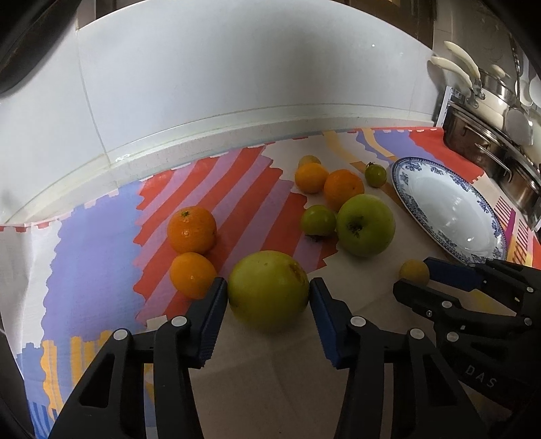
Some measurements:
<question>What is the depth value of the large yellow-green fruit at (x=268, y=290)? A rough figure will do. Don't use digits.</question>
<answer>ninety-seven millimetres</answer>
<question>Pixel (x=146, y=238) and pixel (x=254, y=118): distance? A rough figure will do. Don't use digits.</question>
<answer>two hundred two millimetres</answer>
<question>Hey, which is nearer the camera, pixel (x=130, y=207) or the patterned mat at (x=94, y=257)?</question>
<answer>the patterned mat at (x=94, y=257)</answer>
